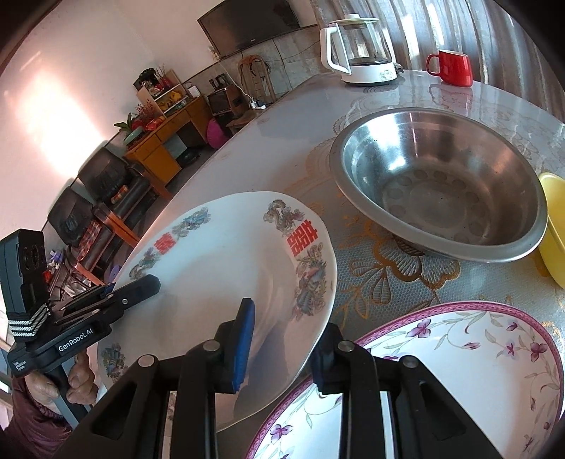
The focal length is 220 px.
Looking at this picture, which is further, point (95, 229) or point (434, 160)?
point (95, 229)

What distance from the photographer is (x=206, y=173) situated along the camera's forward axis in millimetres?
329

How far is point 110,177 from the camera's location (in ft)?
6.07

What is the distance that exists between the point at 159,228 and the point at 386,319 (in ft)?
1.00

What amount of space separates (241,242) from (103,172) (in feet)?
8.77

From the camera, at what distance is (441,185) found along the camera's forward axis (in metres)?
0.14

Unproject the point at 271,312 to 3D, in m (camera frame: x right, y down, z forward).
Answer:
(-0.003, 0.041, 0.131)

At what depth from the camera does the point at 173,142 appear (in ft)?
7.97

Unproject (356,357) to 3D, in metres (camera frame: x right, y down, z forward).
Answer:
(0.029, 0.040, 0.068)

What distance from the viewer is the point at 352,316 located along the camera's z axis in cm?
12.9

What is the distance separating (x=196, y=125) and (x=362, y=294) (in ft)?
9.34

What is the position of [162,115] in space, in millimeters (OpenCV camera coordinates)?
(-1407, -1627, 2049)

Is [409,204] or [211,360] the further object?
[409,204]

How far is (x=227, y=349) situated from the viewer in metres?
0.08

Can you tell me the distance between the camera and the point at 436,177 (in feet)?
0.48

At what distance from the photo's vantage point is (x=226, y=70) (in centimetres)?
168.4

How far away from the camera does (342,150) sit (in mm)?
145

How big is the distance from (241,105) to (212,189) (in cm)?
221.3

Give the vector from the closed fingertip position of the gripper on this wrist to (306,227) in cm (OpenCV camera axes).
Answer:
(1.8, -4.9, 0.9)

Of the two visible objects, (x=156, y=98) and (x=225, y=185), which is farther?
(x=156, y=98)

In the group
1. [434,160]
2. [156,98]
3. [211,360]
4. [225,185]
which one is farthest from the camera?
[156,98]

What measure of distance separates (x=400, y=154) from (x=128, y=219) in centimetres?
264.7

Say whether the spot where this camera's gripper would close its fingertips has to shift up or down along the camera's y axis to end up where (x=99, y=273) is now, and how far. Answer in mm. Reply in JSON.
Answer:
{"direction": "down", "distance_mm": 273}

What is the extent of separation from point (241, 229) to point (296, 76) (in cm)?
203.4

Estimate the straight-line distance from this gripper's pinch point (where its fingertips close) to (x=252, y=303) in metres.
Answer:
0.02

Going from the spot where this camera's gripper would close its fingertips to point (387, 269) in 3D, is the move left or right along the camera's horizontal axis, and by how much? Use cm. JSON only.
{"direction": "right", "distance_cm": 7.6}

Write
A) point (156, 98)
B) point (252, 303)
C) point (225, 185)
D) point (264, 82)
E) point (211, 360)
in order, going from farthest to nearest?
point (156, 98)
point (264, 82)
point (225, 185)
point (252, 303)
point (211, 360)
